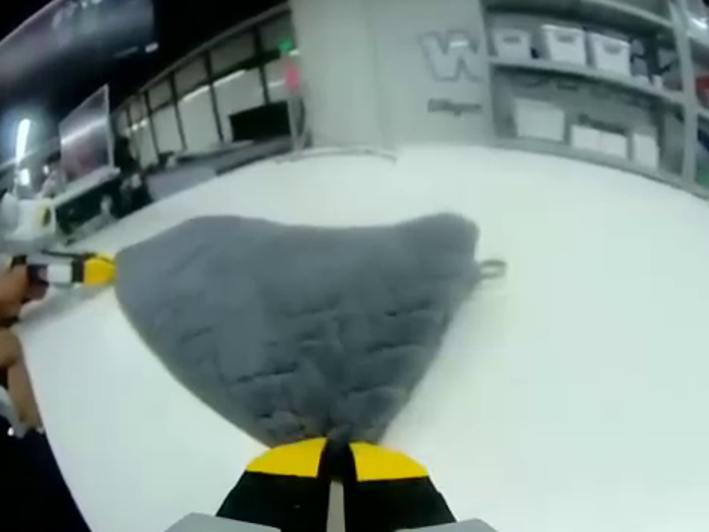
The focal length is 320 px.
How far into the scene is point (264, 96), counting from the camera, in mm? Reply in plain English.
Measured from the camera, point (264, 96) is 3544 mm away.
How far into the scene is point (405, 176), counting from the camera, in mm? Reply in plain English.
Measured from the camera, point (405, 176) is 595 mm away.
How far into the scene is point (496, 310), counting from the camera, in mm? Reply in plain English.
Measured from the camera, point (496, 310) is 197 mm away.
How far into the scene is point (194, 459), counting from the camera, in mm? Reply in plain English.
Measured from the camera, point (194, 459) is 113 mm away.
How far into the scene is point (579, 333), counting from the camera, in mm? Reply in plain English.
Measured from the camera, point (579, 333) is 165 mm away.
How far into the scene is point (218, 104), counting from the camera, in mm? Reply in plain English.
Measured from the camera, point (218, 104) is 3862 mm away.
